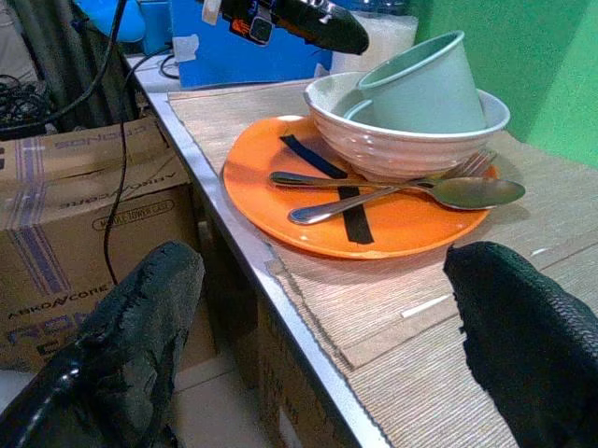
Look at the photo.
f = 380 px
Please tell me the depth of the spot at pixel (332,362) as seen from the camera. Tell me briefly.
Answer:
The spot at pixel (332,362) sits 7.6 inches from the camera.
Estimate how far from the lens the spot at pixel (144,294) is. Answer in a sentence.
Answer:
From the viewpoint of this photo, the spot at pixel (144,294) is 2.7 inches away.
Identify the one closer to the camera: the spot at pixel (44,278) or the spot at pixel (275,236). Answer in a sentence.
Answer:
The nearer to the camera, of the spot at pixel (44,278) and the spot at pixel (275,236), is the spot at pixel (275,236).
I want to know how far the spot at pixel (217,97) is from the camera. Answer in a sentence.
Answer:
From the look of it, the spot at pixel (217,97) is 20.1 inches from the camera.
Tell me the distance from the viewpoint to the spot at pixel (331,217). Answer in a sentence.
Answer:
The depth at the spot at pixel (331,217) is 10.7 inches.
